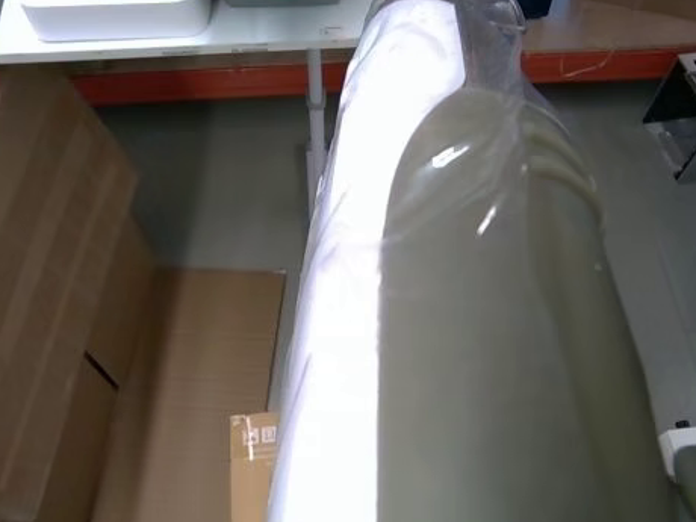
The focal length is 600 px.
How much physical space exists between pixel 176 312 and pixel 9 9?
74.7 cm

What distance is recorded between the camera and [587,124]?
1.646 m

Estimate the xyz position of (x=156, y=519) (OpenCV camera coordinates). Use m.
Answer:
(-0.370, 0.500, 1.128)

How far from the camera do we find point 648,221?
1.480 m

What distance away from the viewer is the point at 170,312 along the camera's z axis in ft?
4.444

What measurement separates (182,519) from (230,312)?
44.8 centimetres

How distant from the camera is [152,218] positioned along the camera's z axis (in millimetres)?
1514

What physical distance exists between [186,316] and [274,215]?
33.7 cm

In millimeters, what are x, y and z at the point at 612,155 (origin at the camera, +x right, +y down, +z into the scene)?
(709, -284, 1591)

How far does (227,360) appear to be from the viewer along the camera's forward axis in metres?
1.290

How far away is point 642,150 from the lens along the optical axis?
1.595m

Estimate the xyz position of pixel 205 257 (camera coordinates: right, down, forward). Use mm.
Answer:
(-342, -6, 1450)

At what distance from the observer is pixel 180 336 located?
1.321m

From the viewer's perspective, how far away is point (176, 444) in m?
1.199

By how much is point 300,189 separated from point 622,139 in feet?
2.899

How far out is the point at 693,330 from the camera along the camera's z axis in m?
1.321

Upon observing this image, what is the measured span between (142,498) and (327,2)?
0.953 m

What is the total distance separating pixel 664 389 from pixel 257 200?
1052 millimetres
